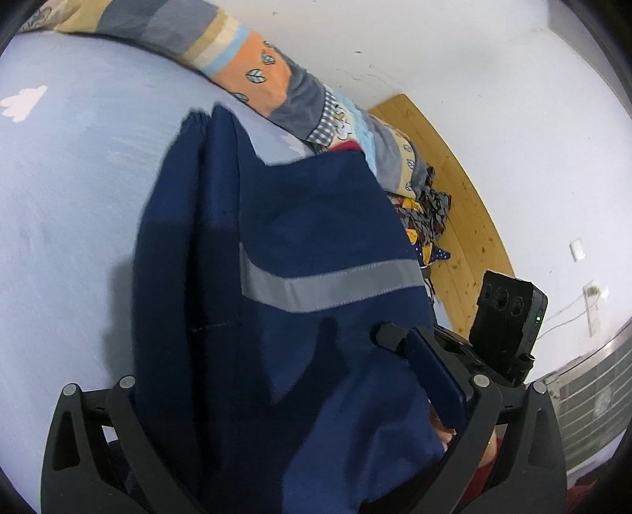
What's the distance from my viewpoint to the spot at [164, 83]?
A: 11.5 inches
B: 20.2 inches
A: 11.5 inches
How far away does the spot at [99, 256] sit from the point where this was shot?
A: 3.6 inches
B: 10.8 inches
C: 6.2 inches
C: 6.2 inches
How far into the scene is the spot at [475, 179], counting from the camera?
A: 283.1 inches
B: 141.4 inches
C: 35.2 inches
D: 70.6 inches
C: 35.2 inches
